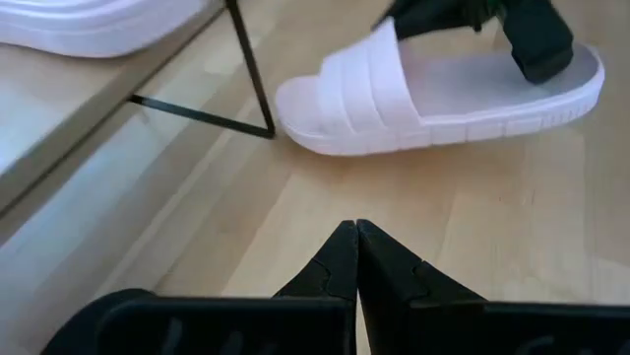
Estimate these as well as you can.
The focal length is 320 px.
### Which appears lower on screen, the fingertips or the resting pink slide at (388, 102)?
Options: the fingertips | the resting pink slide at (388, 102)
the fingertips

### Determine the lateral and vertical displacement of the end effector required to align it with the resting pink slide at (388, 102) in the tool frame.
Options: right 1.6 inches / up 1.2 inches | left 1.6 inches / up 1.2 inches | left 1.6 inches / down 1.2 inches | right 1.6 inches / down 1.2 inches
right 1.6 inches / up 1.2 inches

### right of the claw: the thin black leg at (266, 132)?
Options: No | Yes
No

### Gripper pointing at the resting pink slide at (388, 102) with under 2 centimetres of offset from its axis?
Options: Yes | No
No

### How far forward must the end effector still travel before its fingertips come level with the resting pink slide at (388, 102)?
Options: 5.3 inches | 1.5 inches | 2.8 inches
5.3 inches

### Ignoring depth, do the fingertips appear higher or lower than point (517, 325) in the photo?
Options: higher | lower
higher

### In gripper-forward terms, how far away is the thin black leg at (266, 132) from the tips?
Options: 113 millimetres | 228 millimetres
228 millimetres

